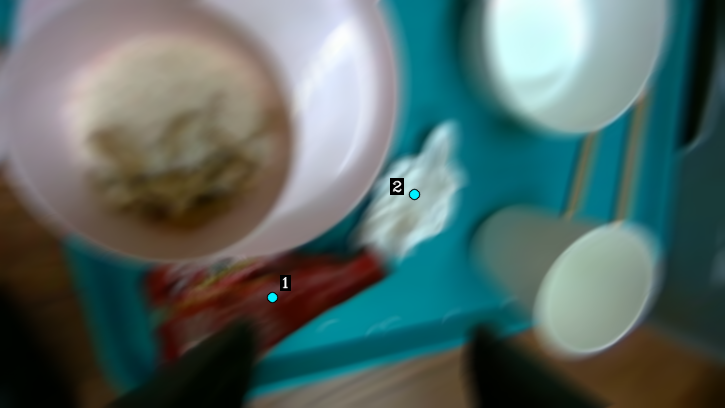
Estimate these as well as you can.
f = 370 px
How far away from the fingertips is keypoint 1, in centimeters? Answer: approx. 13.7cm
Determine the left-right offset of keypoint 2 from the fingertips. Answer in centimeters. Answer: 3.2cm to the right
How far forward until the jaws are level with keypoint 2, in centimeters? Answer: approx. 14.1cm
